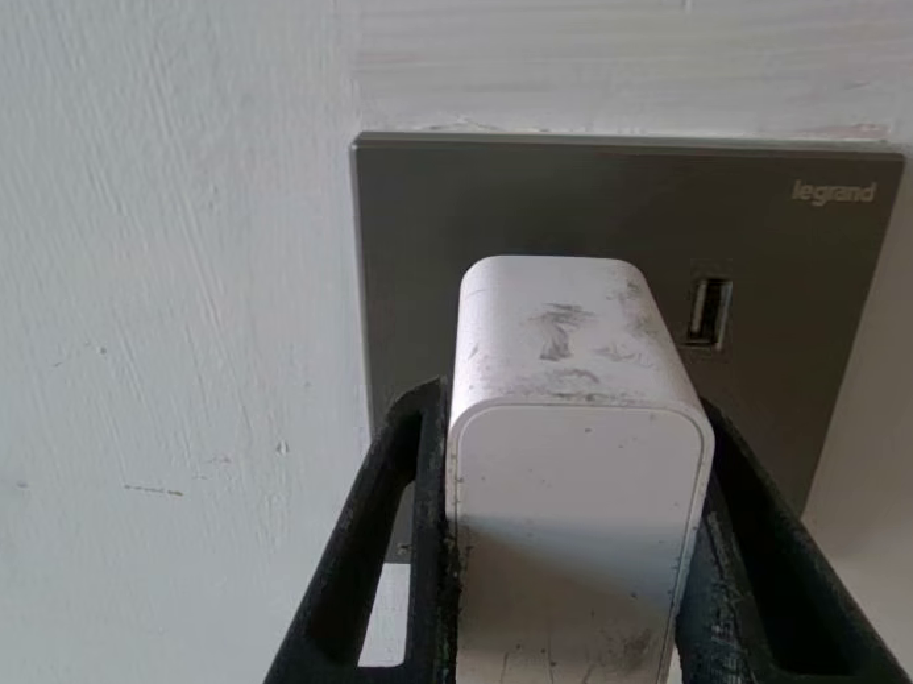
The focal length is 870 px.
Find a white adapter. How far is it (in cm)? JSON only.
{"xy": [581, 435], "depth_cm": 9.3}
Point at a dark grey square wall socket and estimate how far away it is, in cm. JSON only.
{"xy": [746, 222], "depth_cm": 14.5}
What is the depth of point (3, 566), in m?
0.204
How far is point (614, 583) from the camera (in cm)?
10.2
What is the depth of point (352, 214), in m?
0.156
